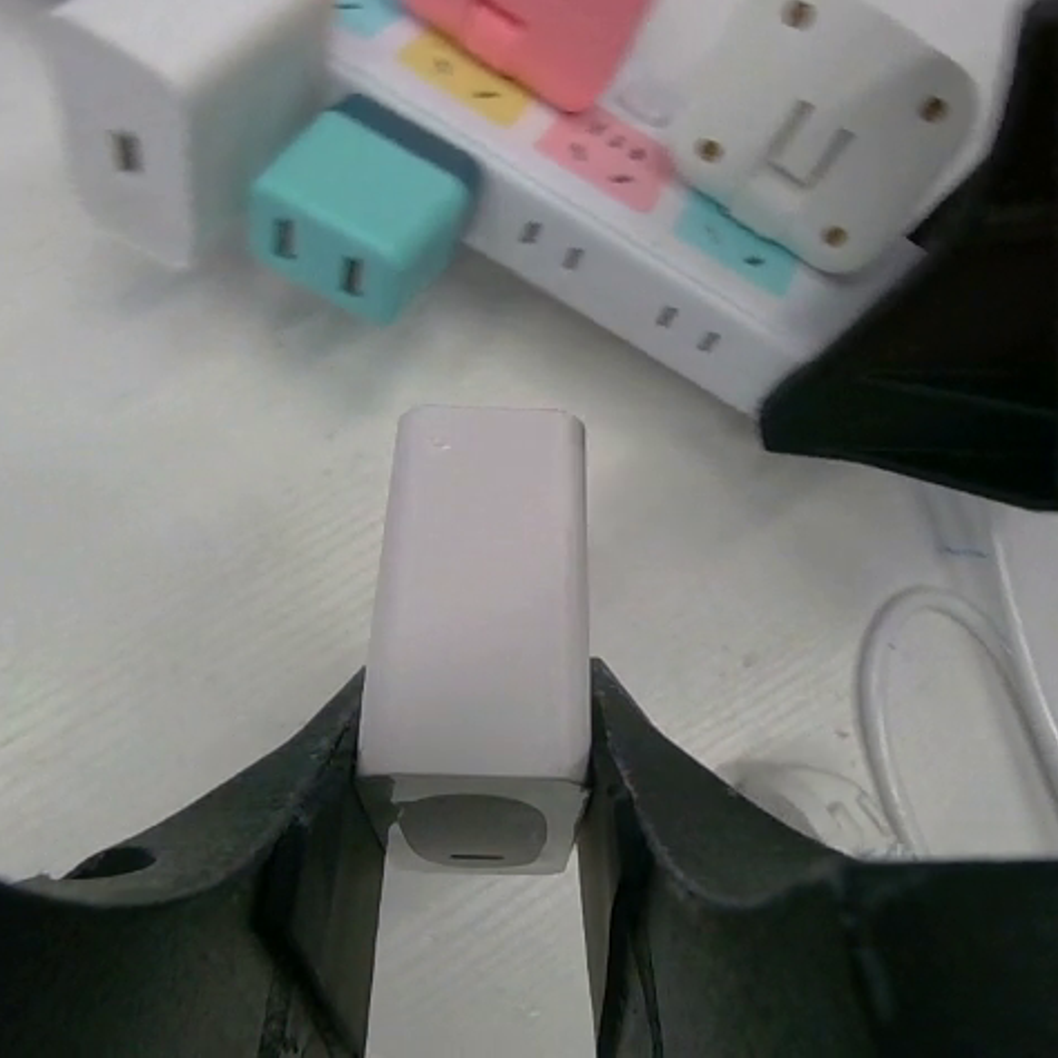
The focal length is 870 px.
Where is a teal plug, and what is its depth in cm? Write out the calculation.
Position in the image: (360, 208)
Edges: (277, 160), (451, 255)
Size in pixels = sqrt((451 - 277)**2 + (255 - 160)**2) = 198 px
Physical size ~ 4.7 cm
Distance from the camera = focal length * physical size / size in pixels = 870 * 4.7 / 198 = 20.7 cm
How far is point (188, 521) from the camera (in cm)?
23.3
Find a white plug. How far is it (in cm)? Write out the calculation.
Position in the image: (822, 119)
Edges: (710, 56), (927, 188)
Size in pixels = sqrt((927 - 710)**2 + (188 - 56)**2) = 254 px
Physical size ~ 6.2 cm
Distance from the camera = focal length * physical size / size in pixels = 870 * 6.2 / 254 = 21.2 cm
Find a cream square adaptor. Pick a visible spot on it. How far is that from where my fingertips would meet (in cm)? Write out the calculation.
Where the fingertips would meet: pixel (488, 673), depth ~ 14.8 cm
Cream square adaptor: pixel (474, 728), depth ~ 10.9 cm
Forward = object depth - fingertip depth = 10.9 - 14.8 = -3.9 cm
Right of the fingertips ~ 0.0 cm
Down from the fingertips ~ 0.1 cm
Straight-line distance = sqrt(forward**2 + right**2 + down**2) = sqrt((-3.9)**2 + 0.0**2 + 0.1**2) = 3.9 cm
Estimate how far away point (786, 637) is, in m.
0.265
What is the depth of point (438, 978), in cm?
22.3
